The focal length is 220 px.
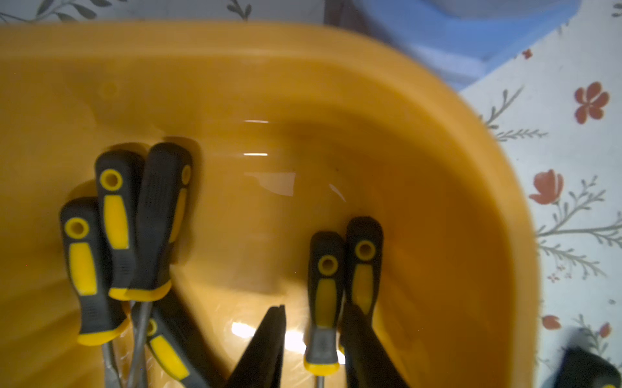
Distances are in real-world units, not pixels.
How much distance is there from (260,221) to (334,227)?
36mm

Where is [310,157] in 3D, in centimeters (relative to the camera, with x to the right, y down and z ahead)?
(0.0, -1.5, 9.9)

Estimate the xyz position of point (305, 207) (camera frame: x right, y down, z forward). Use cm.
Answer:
(-0.2, 0.6, 10.3)

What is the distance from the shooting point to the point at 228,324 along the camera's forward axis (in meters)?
0.11

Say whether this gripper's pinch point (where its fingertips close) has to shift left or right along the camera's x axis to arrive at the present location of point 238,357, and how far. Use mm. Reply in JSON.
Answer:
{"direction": "left", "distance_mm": 37}

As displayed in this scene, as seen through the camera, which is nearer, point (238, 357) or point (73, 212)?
point (73, 212)

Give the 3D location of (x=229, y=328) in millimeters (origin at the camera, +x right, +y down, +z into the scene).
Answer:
(-41, 64, 111)

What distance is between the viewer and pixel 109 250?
9.3cm

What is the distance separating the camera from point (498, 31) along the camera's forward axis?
0.04 metres

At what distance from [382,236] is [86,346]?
146 mm

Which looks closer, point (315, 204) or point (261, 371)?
point (261, 371)

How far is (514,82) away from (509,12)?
84mm

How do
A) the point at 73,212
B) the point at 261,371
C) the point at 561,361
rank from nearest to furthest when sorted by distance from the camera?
the point at 261,371 → the point at 73,212 → the point at 561,361

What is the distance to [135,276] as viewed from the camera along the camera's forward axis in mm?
90

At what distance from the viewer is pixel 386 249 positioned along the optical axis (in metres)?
0.10

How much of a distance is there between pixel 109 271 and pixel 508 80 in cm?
19.4

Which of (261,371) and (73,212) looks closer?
(261,371)

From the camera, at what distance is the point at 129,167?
0.284ft

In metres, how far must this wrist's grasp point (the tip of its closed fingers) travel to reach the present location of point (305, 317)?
0.02

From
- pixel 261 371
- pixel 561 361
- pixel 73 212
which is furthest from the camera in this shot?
pixel 561 361

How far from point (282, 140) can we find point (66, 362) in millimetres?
133

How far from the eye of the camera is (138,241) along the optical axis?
0.09m

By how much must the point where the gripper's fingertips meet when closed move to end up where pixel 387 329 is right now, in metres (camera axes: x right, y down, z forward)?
(0.035, 0.008, 0.005)

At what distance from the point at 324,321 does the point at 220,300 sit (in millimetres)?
54

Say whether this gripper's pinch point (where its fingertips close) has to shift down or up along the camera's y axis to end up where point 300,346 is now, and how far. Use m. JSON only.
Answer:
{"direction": "down", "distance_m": 0.022}

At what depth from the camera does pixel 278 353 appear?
8.9cm

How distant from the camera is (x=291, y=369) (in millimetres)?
111
